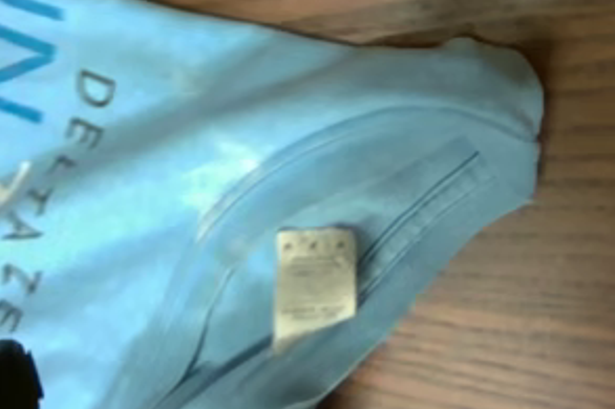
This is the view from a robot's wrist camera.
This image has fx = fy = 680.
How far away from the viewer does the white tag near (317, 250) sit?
22.9 cm
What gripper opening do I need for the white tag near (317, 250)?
2.8 cm
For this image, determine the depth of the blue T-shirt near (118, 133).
25.0 cm
